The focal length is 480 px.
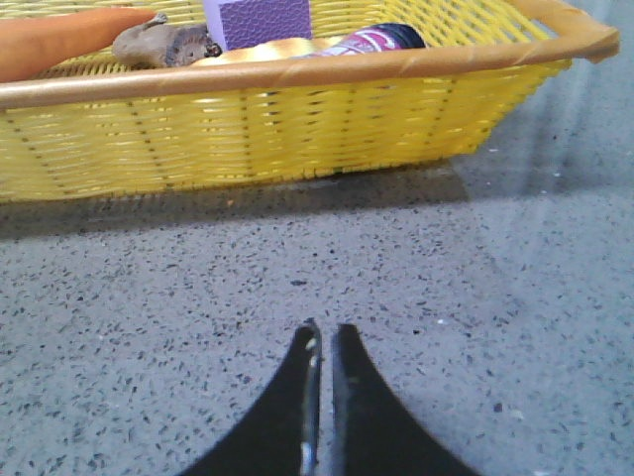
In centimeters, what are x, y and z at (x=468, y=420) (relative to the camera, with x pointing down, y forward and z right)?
(5.8, 14.6, 4.4)

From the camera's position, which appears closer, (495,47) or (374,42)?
(495,47)

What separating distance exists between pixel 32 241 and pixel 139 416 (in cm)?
11.6

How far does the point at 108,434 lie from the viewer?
14.7 cm

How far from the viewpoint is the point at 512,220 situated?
0.726ft

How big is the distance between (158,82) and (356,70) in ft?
0.231

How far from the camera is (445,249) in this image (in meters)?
0.207

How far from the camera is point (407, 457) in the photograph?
0.213 ft

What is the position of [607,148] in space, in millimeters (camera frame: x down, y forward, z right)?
(-44, 270, 158)

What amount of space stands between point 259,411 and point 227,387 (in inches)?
3.35

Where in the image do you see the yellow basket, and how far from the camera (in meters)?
(247, 128), 0.199 meters

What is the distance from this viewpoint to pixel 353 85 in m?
0.183

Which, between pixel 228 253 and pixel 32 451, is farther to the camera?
pixel 228 253

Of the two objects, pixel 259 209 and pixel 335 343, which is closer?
pixel 335 343

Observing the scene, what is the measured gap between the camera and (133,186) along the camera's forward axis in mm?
229

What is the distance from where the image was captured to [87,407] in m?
0.154

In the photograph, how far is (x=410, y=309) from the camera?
181mm

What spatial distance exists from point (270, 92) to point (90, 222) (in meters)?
0.114
